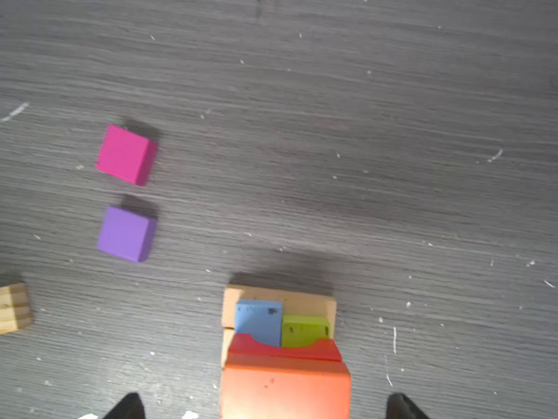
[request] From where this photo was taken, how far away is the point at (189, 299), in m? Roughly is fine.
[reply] 0.22
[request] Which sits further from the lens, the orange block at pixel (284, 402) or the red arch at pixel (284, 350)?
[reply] red arch
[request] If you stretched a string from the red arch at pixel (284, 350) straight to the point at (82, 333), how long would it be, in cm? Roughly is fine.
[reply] 15
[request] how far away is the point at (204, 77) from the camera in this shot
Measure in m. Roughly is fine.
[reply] 0.22
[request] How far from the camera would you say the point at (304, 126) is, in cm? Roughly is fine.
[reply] 22
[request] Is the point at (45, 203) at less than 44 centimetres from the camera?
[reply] yep
